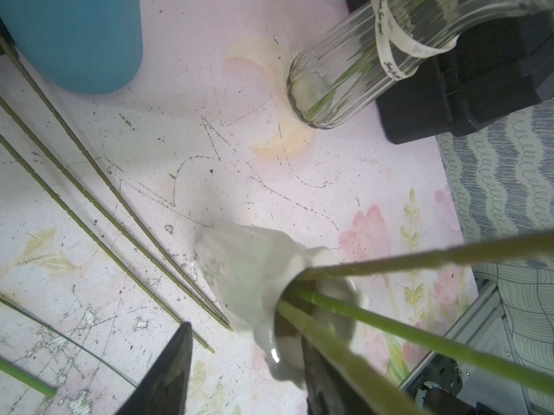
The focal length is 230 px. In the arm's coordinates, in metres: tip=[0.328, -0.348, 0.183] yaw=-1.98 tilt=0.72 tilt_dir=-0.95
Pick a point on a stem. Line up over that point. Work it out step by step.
Stem: pixel (44, 387)
Going straight down, the gripper lands at: (182, 275)
Error right in the picture ≈ -0.110 m
Error up in the picture ≈ -0.078 m
Picture right, in the arm's axes = (cos(yaw), sin(yaw)) = (cos(-1.98), sin(-1.98)) = (-0.398, -0.917)
Picture up, in the arm's axes = (-sin(yaw), cos(yaw)) = (0.917, -0.398)
Move = error right × picture right + error up × picture up = -0.110 × (-0.398, -0.917) + (-0.078) × (0.917, -0.398) = (-0.028, 0.132) m
Goal = tip + move = (0.328, -0.348) + (-0.028, 0.132) = (0.300, -0.216) m
Distance to move = √((-0.028)² + 0.132²) = 0.135 m
Lined up to begin with (within 0.02 m)? 0.135 ≥ 0.02, so no
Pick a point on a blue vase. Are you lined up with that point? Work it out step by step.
Blue vase: pixel (79, 39)
Going straight down, the gripper lands at: (182, 275)
Error right in the picture ≈ -0.086 m
Error up in the picture ≈ 0.163 m
Picture right, in the arm's axes = (cos(yaw), sin(yaw)) = (cos(-1.98), sin(-1.98)) = (-0.398, -0.917)
Picture up, in the arm's axes = (-sin(yaw), cos(yaw)) = (0.917, -0.398)
Move = error right × picture right + error up × picture up = -0.086 × (-0.398, -0.917) + 0.163 × (0.917, -0.398) = (0.184, 0.014) m
Goal = tip + move = (0.328, -0.348) + (0.184, 0.014) = (0.512, -0.334) m
Distance to move = √(0.184² + 0.014²) = 0.185 m
Lined up (within 0.02 m)? 0.185 ≥ 0.02, so no
